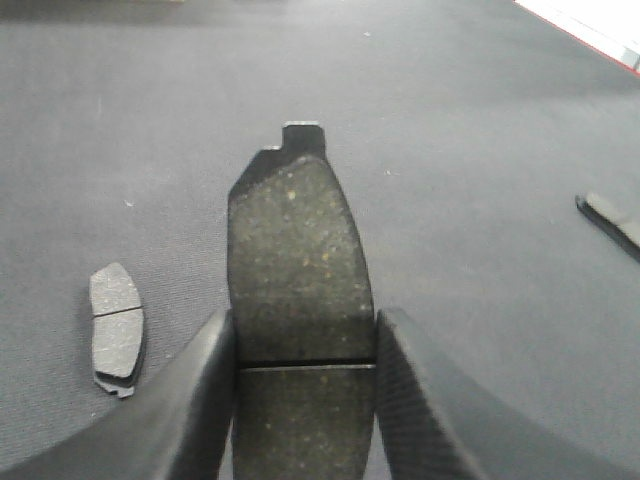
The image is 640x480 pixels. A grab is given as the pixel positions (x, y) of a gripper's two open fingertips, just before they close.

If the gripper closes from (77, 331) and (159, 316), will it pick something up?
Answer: Yes

